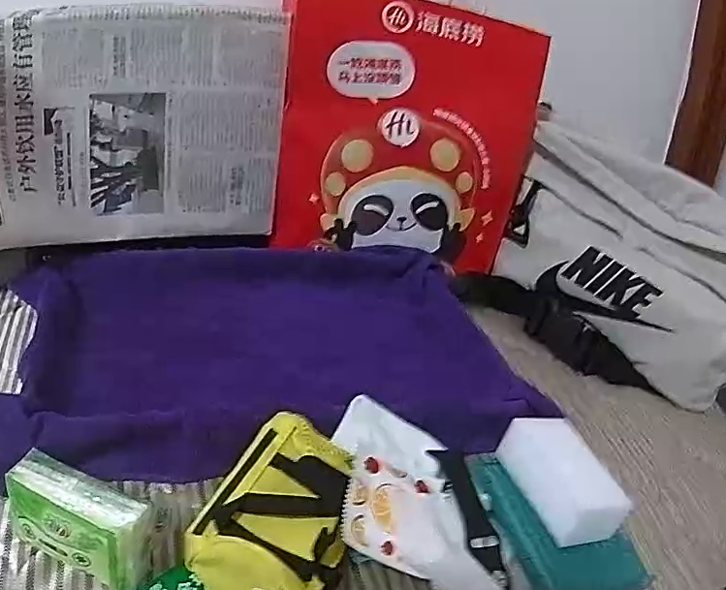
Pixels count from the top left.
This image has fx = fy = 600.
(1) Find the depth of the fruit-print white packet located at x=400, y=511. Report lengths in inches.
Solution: 11.1 in.
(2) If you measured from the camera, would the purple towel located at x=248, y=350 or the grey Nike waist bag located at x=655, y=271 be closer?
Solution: The purple towel.
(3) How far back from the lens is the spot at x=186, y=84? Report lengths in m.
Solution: 0.441 m.
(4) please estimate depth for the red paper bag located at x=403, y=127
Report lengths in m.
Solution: 0.512 m.
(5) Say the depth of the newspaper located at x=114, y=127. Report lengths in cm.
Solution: 43.5 cm.
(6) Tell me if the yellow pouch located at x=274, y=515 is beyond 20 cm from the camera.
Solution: Yes.
